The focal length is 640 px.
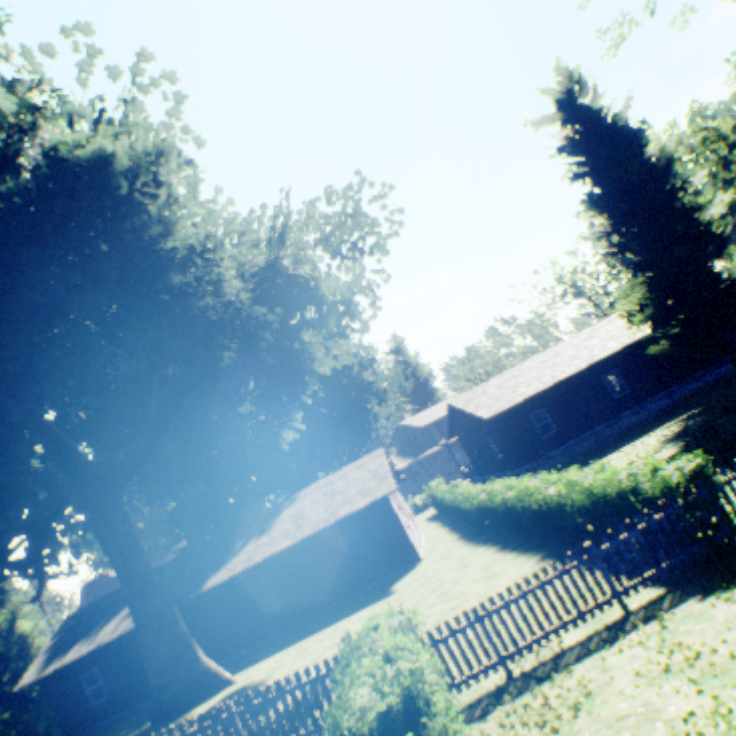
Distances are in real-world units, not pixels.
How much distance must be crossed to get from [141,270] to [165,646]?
15.2 m

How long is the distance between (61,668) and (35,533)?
355 inches

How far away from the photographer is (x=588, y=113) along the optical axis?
1487 inches

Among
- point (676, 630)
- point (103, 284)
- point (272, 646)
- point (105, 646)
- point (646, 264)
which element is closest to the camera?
point (676, 630)

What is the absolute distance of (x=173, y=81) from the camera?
84.8ft

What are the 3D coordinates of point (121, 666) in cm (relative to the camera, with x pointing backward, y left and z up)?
(-3122, 1249, -1507)

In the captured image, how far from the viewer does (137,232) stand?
814 inches

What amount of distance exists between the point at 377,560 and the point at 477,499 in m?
6.09

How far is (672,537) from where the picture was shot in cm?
1290

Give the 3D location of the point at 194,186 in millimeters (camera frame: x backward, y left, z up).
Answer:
(-23269, 6477, 6663)

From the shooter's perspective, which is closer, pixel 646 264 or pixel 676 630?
pixel 676 630

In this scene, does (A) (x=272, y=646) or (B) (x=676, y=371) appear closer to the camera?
(A) (x=272, y=646)

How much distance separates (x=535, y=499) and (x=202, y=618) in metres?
19.2

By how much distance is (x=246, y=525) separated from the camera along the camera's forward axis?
35715 millimetres

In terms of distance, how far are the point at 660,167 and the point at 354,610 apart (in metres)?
28.9

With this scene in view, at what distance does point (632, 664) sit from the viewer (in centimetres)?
1026

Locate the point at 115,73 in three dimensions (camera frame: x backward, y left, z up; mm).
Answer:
(-24686, 10006, 11560)

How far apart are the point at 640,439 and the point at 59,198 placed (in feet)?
94.2

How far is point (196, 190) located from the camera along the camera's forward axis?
25579 millimetres

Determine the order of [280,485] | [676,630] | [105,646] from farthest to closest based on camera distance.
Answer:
[280,485] → [105,646] → [676,630]

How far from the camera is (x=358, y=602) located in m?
28.5

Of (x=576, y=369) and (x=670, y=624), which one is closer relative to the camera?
(x=670, y=624)

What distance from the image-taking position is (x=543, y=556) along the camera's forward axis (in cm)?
1988
